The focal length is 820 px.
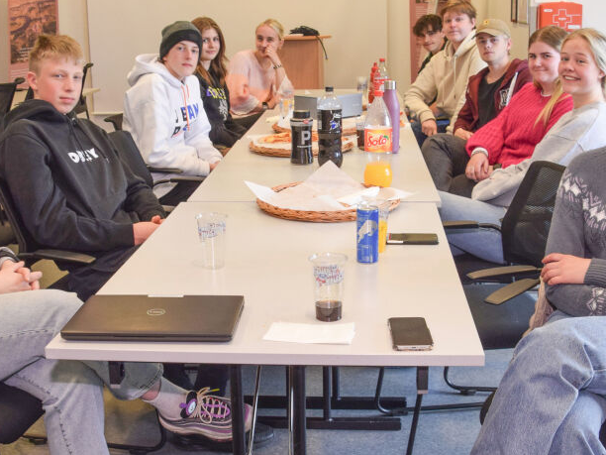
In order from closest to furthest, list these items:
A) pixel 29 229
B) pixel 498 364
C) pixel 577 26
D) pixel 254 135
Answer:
pixel 29 229, pixel 498 364, pixel 254 135, pixel 577 26

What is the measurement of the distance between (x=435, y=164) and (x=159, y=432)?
6.53 feet

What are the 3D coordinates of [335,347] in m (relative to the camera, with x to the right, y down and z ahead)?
(0.06, 0.22, 1.51)

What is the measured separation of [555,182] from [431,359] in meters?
1.21

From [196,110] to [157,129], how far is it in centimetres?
51

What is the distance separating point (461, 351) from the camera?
1.48 meters

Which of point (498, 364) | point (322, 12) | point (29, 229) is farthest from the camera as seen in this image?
point (322, 12)

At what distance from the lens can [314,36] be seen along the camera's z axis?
714 cm

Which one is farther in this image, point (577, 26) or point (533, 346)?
point (577, 26)

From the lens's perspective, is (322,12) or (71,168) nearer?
(71,168)

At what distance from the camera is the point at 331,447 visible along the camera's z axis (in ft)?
8.51

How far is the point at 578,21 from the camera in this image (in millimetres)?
5236

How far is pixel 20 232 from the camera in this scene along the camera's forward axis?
258 cm

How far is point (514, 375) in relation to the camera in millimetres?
1719

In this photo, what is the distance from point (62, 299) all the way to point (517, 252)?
4.55 ft

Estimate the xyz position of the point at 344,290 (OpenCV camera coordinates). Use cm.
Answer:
(9, 14, 180)

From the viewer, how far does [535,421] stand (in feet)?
5.37

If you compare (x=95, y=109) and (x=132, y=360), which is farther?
(x=95, y=109)

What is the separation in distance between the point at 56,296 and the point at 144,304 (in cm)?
41

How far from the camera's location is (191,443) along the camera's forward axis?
259cm

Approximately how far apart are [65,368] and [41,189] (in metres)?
0.82

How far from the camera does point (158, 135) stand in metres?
3.72

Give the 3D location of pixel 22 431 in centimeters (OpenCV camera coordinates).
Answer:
(-63, 46, 186)
